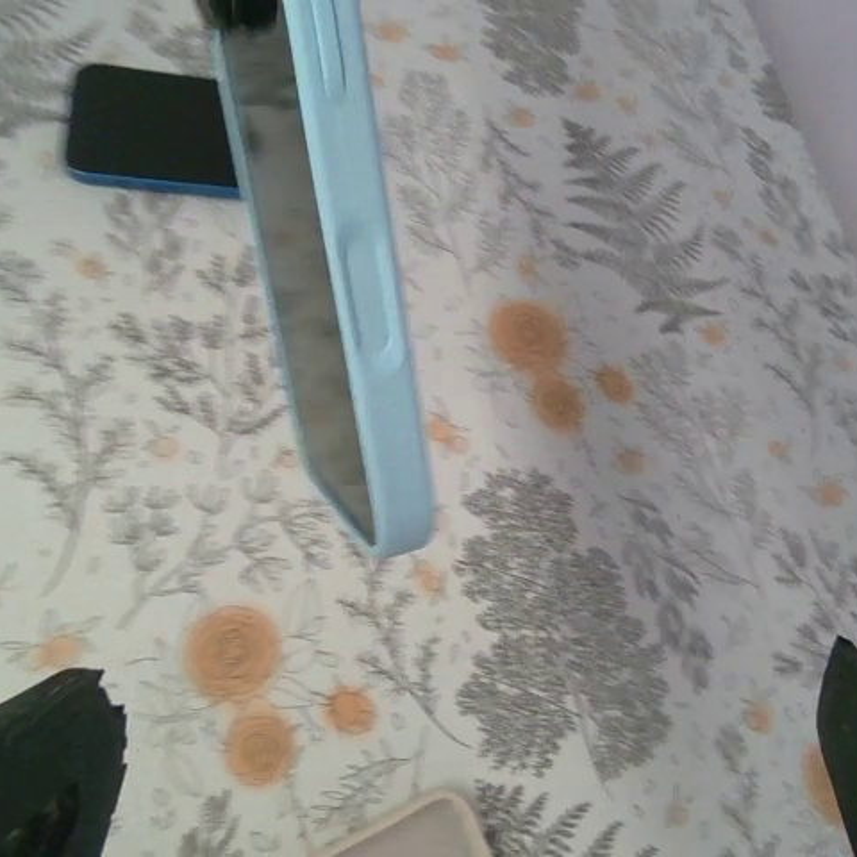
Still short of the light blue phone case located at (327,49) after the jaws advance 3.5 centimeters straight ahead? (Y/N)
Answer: Y.
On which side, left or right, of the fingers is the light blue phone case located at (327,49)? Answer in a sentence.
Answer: Relative to my fingers, the light blue phone case located at (327,49) is on my left.
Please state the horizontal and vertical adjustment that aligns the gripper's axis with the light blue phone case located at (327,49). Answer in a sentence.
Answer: To line the gripper up with the light blue phone case located at (327,49) in its own frame, it should move 2.5 centimeters to the left and 7.5 centimeters up.
